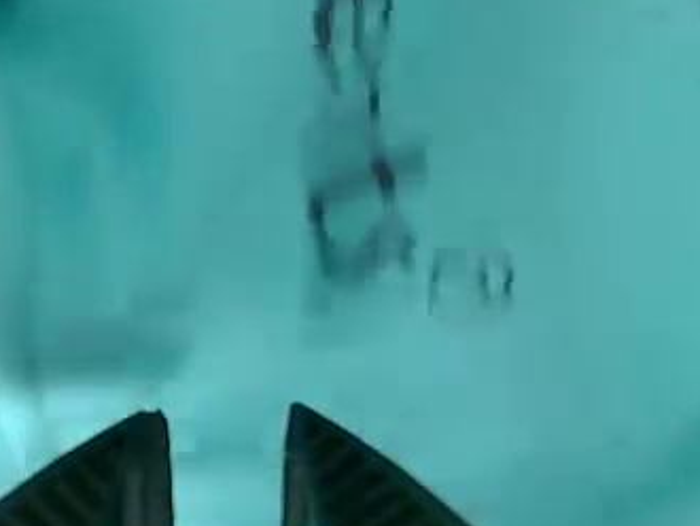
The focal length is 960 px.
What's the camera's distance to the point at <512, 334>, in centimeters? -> Roughly 16.5 centimeters.
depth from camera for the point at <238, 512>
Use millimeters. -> Roughly 171 millimeters from the viewpoint.
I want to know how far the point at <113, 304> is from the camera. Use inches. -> Around 6.0 inches.
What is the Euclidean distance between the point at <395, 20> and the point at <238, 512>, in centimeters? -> Estimated: 8.9 centimeters.
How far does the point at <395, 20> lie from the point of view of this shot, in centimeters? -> The camera is 14.3 centimeters from the point at <395, 20>.
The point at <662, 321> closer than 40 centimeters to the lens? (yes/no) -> yes
